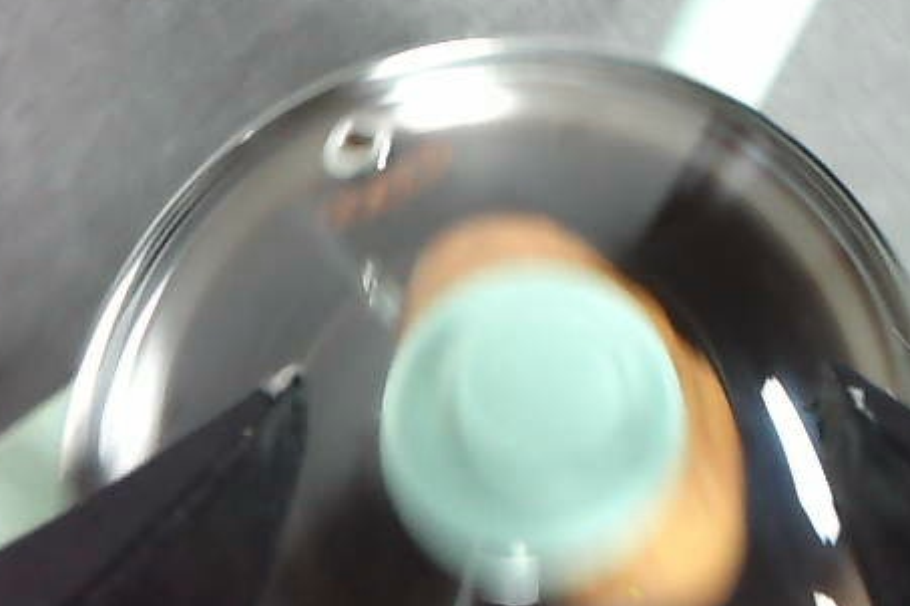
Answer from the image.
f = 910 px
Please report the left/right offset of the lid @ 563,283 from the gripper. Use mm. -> 1 millimetre to the left
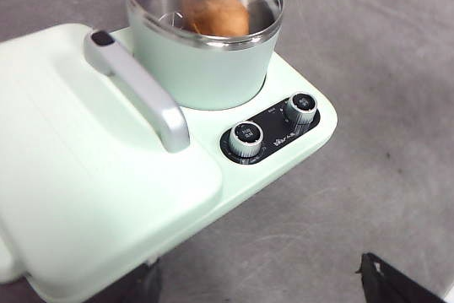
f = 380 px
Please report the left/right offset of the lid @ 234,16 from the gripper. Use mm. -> 29 millimetres to the left
